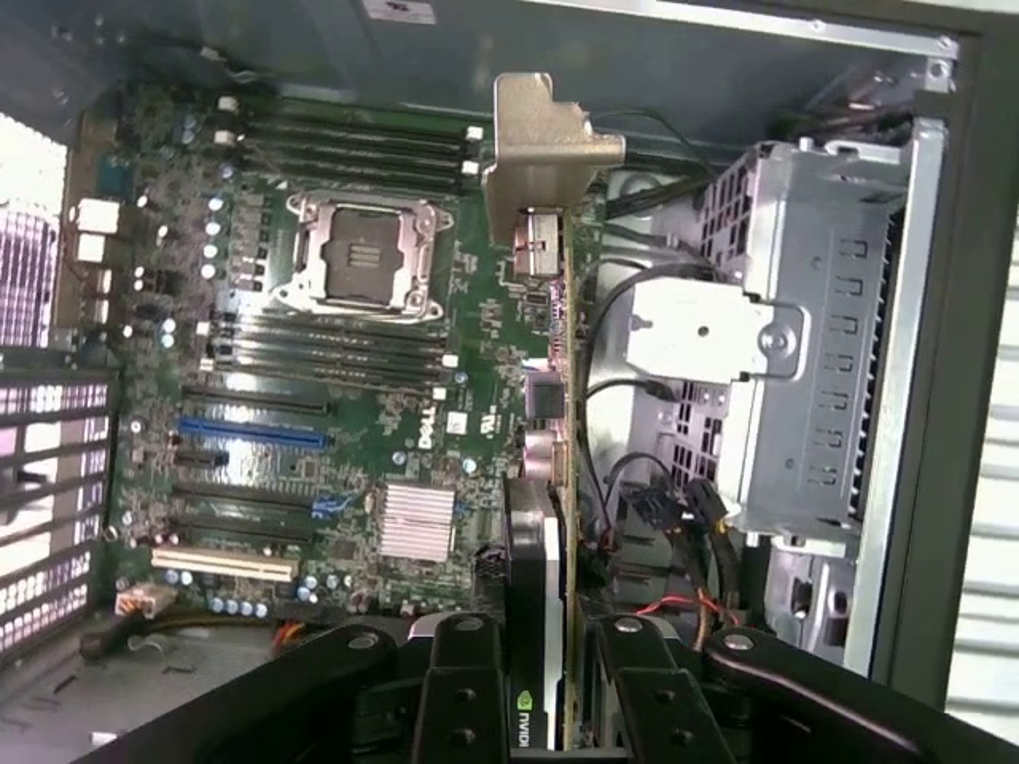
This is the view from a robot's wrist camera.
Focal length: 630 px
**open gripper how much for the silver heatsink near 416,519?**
0.042 metres

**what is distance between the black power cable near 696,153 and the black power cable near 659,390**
0.146 metres

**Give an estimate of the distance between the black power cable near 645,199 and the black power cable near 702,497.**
0.198 metres

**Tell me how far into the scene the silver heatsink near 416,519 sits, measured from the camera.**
0.386 metres

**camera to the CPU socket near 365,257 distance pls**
0.383 metres

